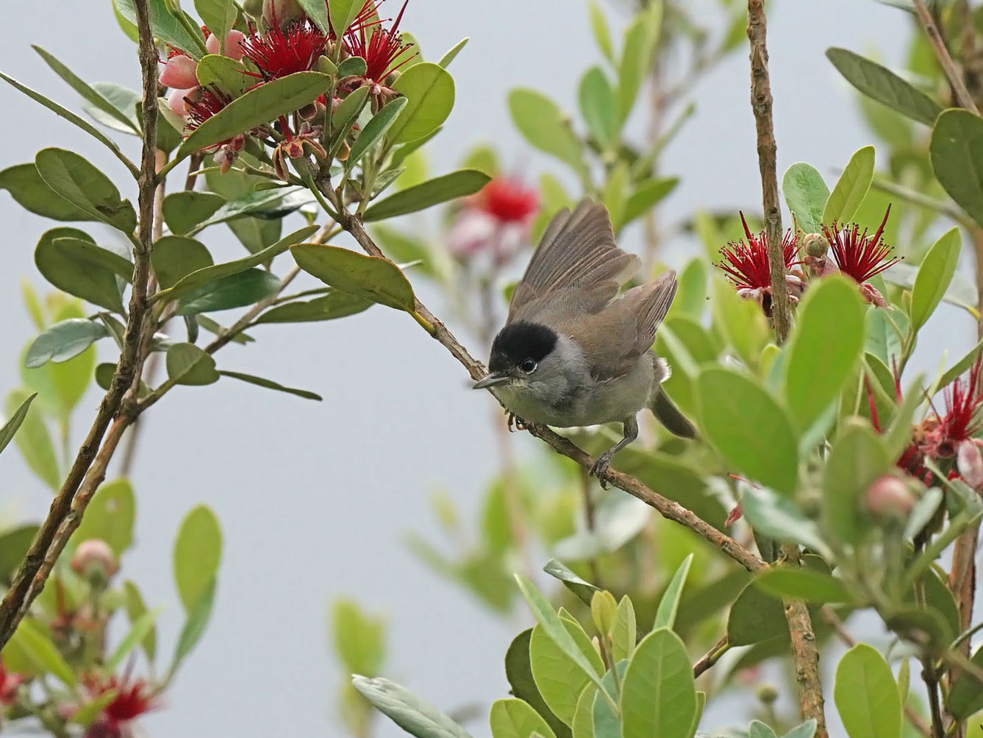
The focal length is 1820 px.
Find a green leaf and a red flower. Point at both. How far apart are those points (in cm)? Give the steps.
Green leaf: pixel (55, 107), depth ≈ 55.5 cm
Red flower: pixel (285, 48), depth ≈ 58.6 cm
Difference in the image plane ≈ 7.1 cm
Depth difference = 58.6 − 55.5 = 3.1 cm
Distance = √(difference in the image plane² + depth difference²) = √(7.1² + 3.1²) = 7.7 cm
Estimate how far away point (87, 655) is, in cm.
73.7
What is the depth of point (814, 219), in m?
0.588
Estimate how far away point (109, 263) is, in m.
0.601
